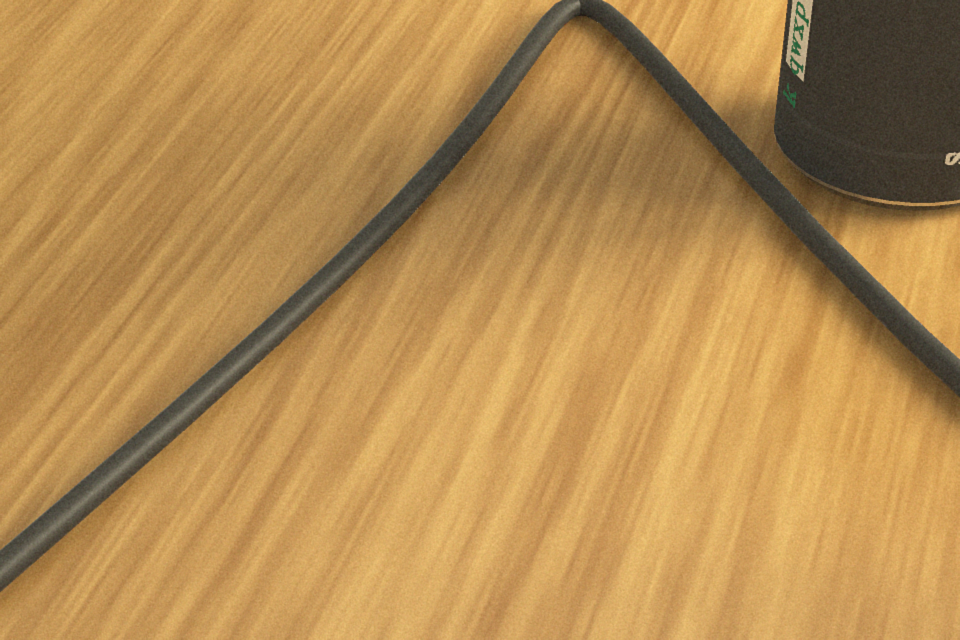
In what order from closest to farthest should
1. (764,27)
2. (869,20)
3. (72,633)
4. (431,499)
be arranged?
(72,633) → (431,499) → (869,20) → (764,27)

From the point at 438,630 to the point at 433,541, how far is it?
0.03 metres

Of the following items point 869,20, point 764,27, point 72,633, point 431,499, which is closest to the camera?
point 72,633

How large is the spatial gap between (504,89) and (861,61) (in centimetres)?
10.6

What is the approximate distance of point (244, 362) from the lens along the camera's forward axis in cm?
48.1

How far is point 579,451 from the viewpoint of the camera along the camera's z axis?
46.5 cm

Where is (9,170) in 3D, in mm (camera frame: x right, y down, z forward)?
(-123, -39, 555)

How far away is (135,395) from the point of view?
478 mm

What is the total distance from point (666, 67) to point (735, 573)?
199 millimetres

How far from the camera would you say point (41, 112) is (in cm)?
57.9

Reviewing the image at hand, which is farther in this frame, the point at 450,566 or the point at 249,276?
the point at 249,276

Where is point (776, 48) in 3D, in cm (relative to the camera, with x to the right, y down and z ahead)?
(8.6, -7.8, 61.4)

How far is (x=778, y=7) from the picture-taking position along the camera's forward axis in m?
0.64

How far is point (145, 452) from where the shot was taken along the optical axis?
1.492ft

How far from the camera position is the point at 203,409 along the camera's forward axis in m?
0.47

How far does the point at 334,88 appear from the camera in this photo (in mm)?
592

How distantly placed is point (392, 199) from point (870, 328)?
123 millimetres

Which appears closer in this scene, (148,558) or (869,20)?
(148,558)

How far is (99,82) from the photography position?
593 mm

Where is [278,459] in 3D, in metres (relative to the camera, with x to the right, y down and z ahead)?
(-0.044, 0.030, 0.461)

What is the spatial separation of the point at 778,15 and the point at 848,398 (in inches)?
7.27
